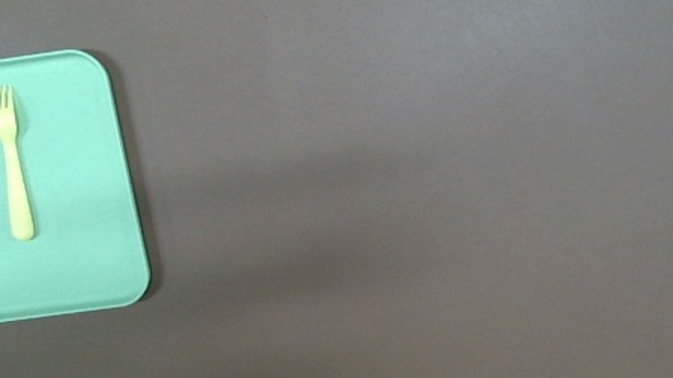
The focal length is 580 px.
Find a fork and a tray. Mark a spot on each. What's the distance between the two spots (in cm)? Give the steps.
Fork: pixel (5, 129), depth ~ 57.9 cm
Tray: pixel (84, 261), depth ~ 60.3 cm
Offset across the image ~ 15.2 cm
Depth offset = 60.3 - 57.9 = 2.4 cm
Straight-line distance = sqrt(offset across the image**2 + depth offset**2) = sqrt(15.2**2 + 2.4**2) = 15.4 cm
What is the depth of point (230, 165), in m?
0.589
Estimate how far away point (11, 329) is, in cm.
61.9
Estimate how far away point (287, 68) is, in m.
0.573
